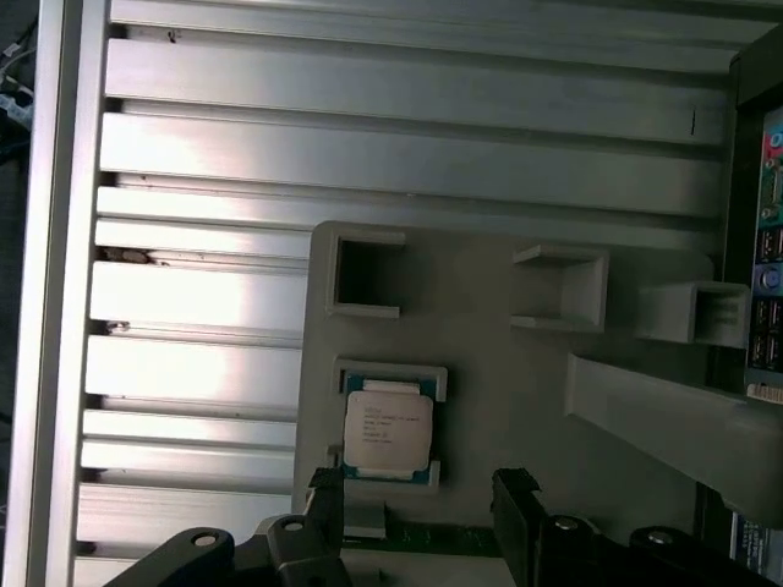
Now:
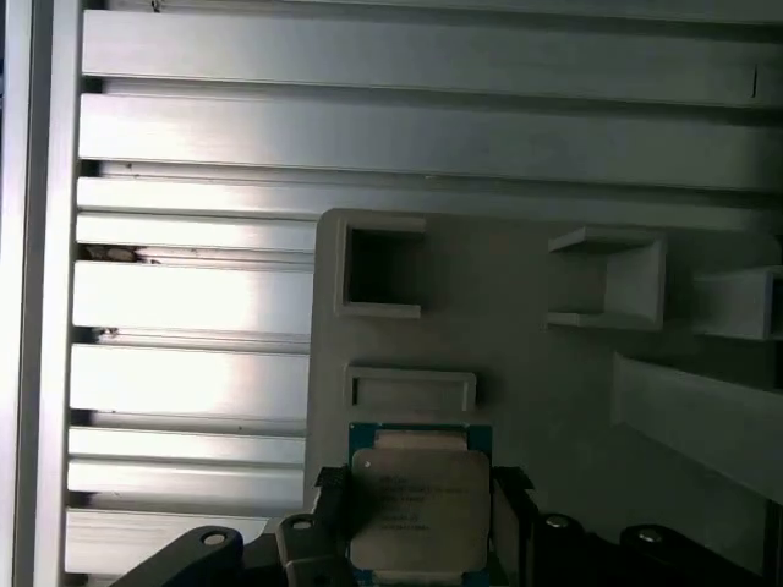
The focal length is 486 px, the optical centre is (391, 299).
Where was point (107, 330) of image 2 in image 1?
[119, 324]
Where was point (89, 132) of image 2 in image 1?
[109, 147]
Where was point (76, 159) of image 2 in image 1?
[97, 171]
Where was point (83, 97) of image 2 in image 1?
[105, 115]
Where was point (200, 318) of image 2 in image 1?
[204, 315]
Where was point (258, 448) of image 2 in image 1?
[254, 431]
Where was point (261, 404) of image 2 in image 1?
[256, 392]
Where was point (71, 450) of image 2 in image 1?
[85, 431]
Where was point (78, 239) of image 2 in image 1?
[97, 241]
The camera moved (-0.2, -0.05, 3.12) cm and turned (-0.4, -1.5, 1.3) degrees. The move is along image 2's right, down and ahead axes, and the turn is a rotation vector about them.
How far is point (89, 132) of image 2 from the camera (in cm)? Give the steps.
Match in image 1: (109, 147)
Lens distortion: small
Without the rotation = (109, 147) rotated by (0.4, 1.5, -1.3) degrees = (122, 152)
Shift in x = 122 - 89 = 33 px
Pixels from centre = 122 - 391 = -269 px
Depth = (focal length * move right - pixels from centre * move ahead) / shift = (486 * (-0.2) - (-269) * 3.12) / 33 = (-97.2 - (-839.28)) / 33 = 742.08 / 33 = 22.5 cm
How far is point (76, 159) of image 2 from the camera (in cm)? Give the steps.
Match in image 1: (97, 171)
Lens distortion: small
Without the rotation = (97, 171) rotated by (0.4, 1.5, -1.3) degrees = (111, 176)
Shift in x = 111 - 76 = 35 px
Pixels from centre = 111 - 391 = -280 px
Depth = (focal length * move right - pixels from centre * move ahead) / shift = (486 * (-0.2) - (-280) * 3.12) / 35 = (-97.2 - (-873.6)) / 35 = 776.4 / 35 = 22.2 cm
